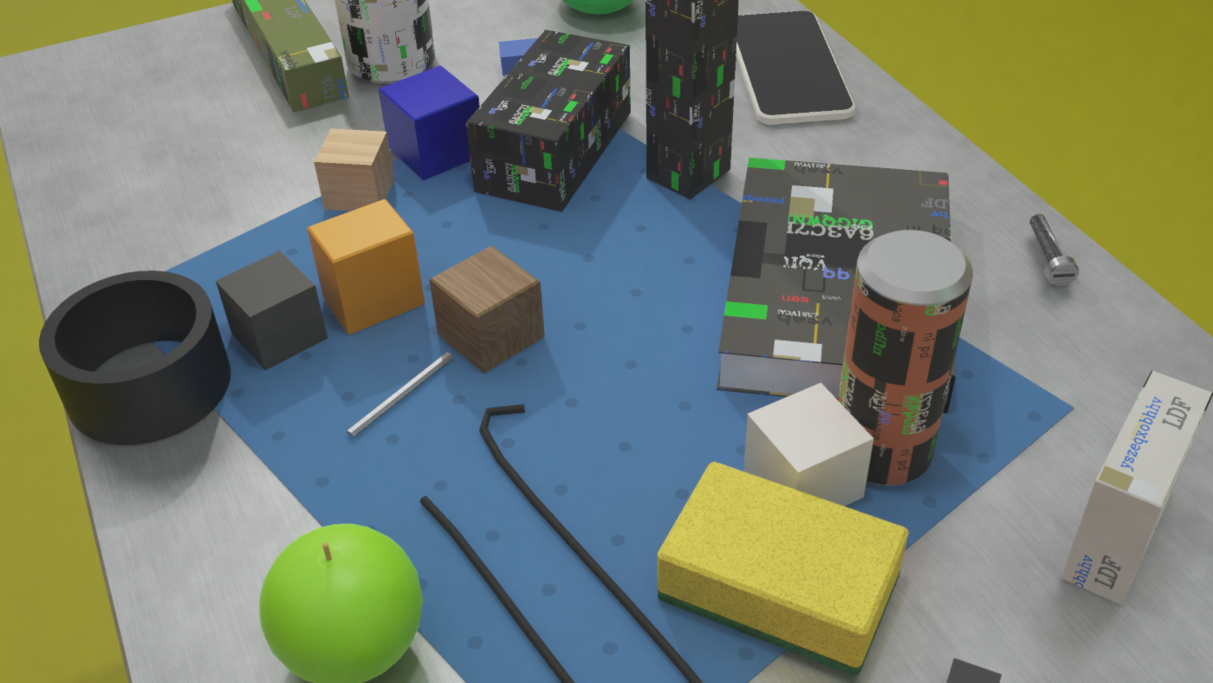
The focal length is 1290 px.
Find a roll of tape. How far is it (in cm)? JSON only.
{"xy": [122, 327], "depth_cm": 75.5}
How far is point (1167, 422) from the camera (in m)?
0.60
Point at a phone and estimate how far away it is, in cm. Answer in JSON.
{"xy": [790, 69], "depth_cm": 96.2}
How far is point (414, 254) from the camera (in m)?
0.76
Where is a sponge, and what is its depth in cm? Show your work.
Pixel: (781, 566)
Edges: (675, 522), (887, 605)
Apparent span = √((887 - 675)² + (605 - 522)²) = 228 px
Actual span ≈ 10.4 cm
Depth = focal length × actual span / apparent span = 1290 × 10.4 / 228 = 58.8 cm
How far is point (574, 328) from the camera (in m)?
0.77
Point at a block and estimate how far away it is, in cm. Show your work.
Pixel: (488, 308)
Edges: (461, 262), (516, 353)
Apparent span = √((516 - 461)² + (353 - 262)²) = 106 px
Actual span ≈ 6.1 cm
Depth = focal length × actual span / apparent span = 1290 × 6.1 / 106 = 74.2 cm
